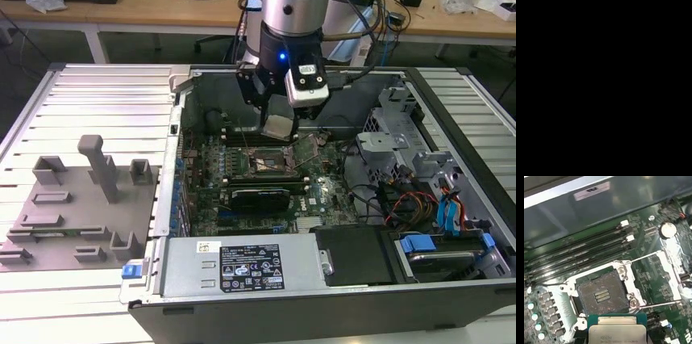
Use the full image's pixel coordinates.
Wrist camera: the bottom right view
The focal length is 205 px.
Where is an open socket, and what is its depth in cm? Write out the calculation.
Position in the image: (600, 290)
Edges: (582, 304), (623, 288)
Span in the image = √((623 - 582)² + (304 - 288)²) = 44 px
Real span ≈ 5.9 cm
Distance from the camera = focal length · real span / span in the image = 205 · 5.9 / 44 = 27.5 cm
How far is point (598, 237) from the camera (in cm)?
27.5
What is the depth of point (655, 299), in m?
0.274
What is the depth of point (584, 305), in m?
0.270
